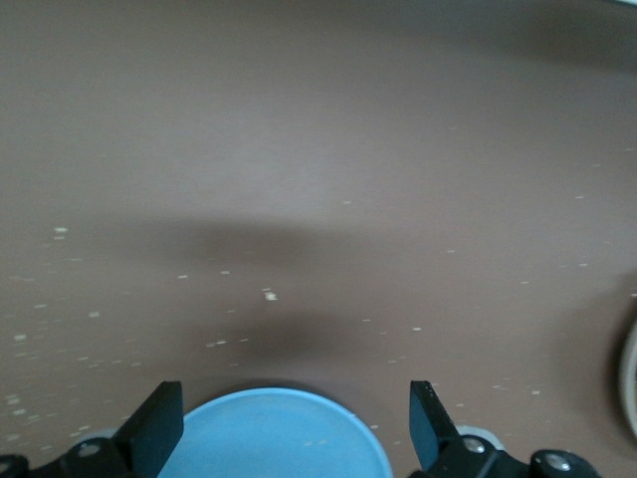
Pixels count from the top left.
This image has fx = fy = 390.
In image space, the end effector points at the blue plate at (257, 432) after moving down.
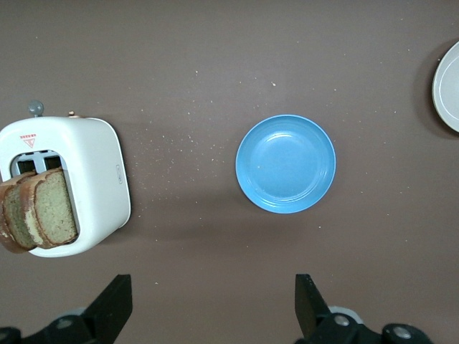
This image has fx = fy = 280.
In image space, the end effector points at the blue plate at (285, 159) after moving up.
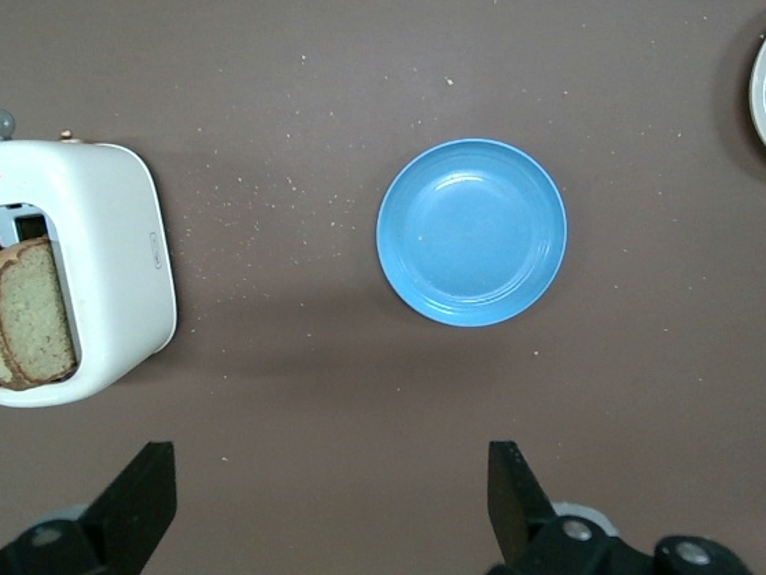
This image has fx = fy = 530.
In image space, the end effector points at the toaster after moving up.
